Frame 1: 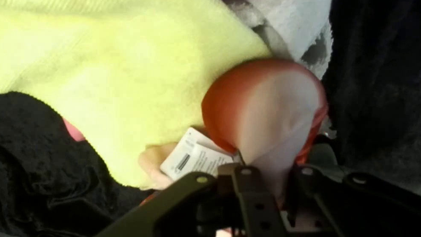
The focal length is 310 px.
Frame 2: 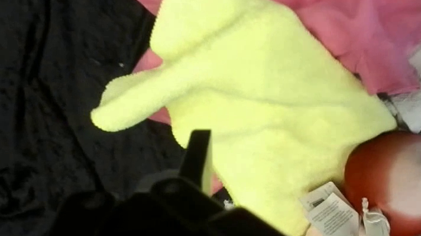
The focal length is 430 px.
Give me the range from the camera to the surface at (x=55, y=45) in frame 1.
0.163 meters
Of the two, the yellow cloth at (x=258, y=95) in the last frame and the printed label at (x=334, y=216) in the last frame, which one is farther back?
The printed label
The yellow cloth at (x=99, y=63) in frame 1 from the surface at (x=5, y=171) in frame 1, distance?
0.275 meters
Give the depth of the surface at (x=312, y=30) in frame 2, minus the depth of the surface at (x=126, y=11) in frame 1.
0.123 meters
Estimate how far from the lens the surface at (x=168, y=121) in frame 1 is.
0.187 meters
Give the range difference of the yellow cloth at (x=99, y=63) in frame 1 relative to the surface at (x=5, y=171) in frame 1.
-0.188 meters
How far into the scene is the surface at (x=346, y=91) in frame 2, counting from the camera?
0.272 meters
